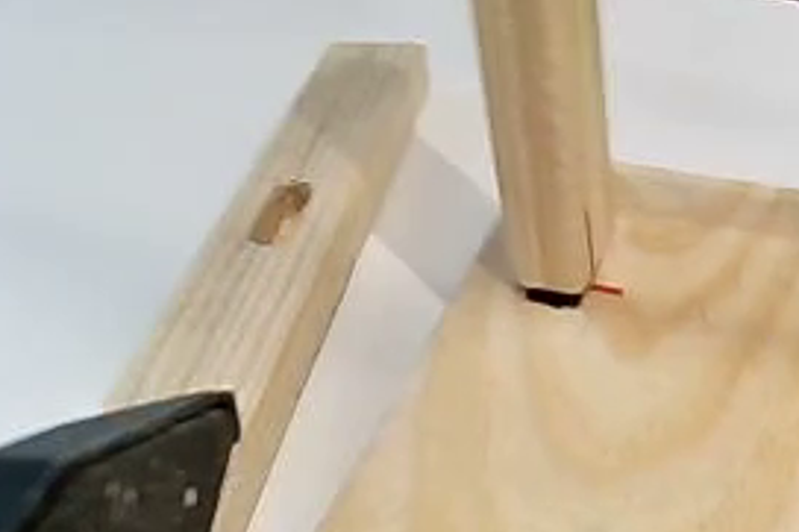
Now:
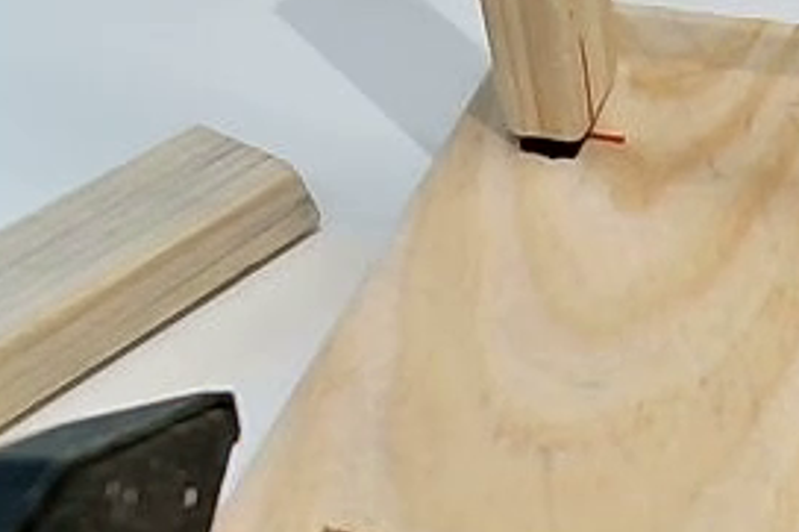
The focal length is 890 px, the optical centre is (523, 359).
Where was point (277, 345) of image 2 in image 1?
[292, 476]
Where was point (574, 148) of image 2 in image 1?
[576, 299]
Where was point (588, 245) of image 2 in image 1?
[593, 392]
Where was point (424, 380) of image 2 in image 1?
[440, 521]
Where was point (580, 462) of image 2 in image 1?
out of view
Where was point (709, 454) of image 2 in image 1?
out of view
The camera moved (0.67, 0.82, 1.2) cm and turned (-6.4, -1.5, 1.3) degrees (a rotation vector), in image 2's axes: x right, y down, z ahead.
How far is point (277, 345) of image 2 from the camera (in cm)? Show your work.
In image 1: (292, 476)
Lens distortion: small
Corrected for the turn = (292, 476) rotated by (6.4, 1.5, -1.3) degrees = (320, 380)
Parallax in x = 320 - 277 = 43 px
Pixels from centre = 320 - 523 = -203 px
Depth = (focal length · move right - pixels from centre · move ahead) / parallax = (890 · 0.67 - (-203) · 1.2) / 43 = (596.3 - (-243.6)) / 43 = 839.9 / 43 = 19.5 cm
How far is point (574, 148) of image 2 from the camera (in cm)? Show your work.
In image 1: (576, 299)
Lens distortion: small
Corrected for the turn = (576, 299) rotated by (6.4, 1.5, -1.3) degrees = (598, 196)
Parallax in y = 196 - 148 = 48 px
Pixels from centre = 196 - 359 = -163 px
Depth = (focal length · move down - pixels from centre · move ahead) / parallax = (890 · 0.82 - (-163) · 1.2) / 48 = (729.8 - (-195.6)) / 48 = 925.4 / 48 = 19.3 cm
